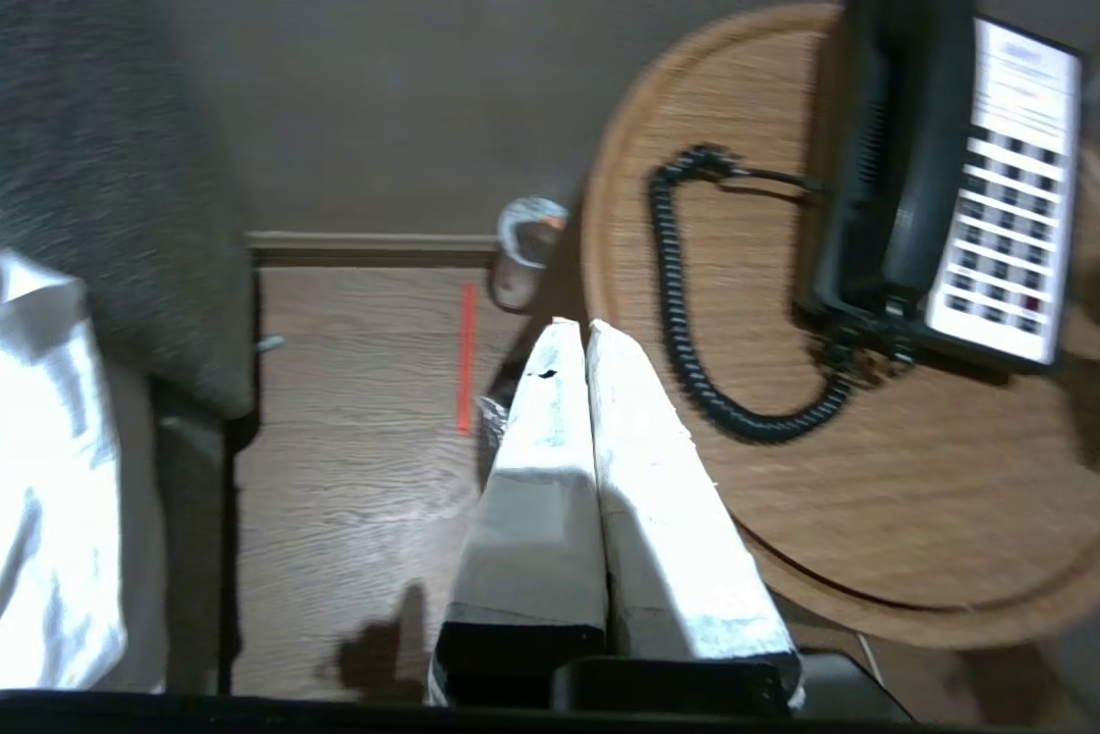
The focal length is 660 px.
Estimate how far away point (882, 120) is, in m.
0.364
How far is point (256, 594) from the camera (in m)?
0.841
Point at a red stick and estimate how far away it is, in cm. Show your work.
Pixel: (466, 304)
Opposite edges: (464, 433), (469, 282)
Apparent size = sqrt((469 - 464)^2 + (433 - 282)^2) = 151 px
Physical size ≈ 23.6 cm
Depth = focal length * physical size / apparent size = 660 * 23.6 / 151 = 103.2 cm
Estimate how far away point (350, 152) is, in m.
0.722
